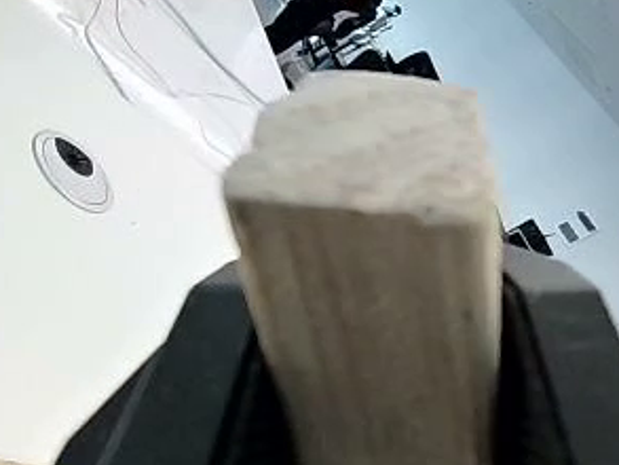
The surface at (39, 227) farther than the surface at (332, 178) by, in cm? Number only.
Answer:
29.6
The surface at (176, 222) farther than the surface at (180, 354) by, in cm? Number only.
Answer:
42.5
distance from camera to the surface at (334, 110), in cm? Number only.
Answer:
6.9
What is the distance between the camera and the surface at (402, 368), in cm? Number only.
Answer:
6.5
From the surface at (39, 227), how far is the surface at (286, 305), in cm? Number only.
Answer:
32.2
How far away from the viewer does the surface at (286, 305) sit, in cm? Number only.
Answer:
6.4
